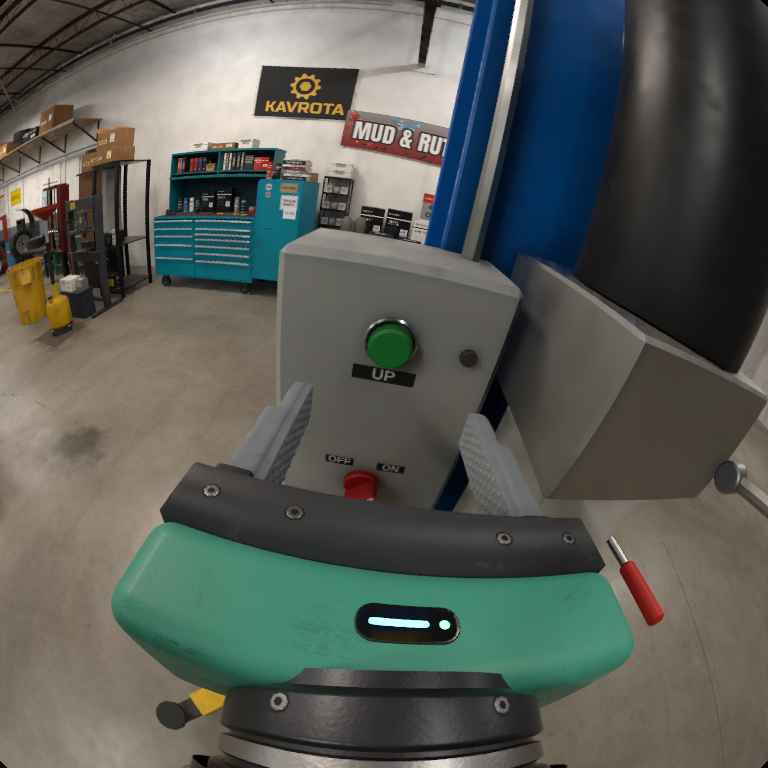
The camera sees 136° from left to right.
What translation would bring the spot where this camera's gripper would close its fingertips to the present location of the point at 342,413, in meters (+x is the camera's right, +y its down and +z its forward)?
(-0.038, 0.009, 0.114)

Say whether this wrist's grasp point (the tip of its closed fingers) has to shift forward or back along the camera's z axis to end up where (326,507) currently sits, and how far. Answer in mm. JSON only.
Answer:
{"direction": "back", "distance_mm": 93}

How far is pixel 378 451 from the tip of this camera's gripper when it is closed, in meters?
0.145

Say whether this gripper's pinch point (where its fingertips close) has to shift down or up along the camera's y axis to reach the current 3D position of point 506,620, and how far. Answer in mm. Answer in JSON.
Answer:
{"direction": "down", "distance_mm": 29}

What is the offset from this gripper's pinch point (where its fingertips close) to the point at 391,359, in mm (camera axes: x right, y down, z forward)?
(3, -33, 65)

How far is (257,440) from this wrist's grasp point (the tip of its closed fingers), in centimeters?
7.4

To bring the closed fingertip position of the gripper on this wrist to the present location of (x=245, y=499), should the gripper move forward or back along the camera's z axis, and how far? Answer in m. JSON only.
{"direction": "back", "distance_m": 0.097}

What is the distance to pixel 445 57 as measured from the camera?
2659 mm

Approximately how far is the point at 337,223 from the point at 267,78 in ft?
8.302

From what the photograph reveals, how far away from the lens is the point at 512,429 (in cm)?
26.9

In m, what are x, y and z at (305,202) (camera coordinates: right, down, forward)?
(-0.893, -2.065, 3.223)

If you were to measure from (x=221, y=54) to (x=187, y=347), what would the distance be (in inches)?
177.97

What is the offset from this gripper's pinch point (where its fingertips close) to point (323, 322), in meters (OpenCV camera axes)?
(-0.047, -0.061, 0.068)

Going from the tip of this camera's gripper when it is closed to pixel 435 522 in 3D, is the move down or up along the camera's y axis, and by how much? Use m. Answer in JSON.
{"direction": "down", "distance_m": 0.017}

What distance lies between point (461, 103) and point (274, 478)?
0.503 meters

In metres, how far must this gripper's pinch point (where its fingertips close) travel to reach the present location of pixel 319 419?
0.134

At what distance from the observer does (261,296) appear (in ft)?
12.402

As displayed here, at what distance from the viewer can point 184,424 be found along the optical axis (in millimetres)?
1827

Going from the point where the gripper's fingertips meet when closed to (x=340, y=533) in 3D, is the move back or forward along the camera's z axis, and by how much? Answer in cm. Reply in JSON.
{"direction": "back", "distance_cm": 10.0}

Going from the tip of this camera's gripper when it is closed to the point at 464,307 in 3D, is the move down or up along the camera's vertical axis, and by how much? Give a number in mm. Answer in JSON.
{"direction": "up", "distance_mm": 70}
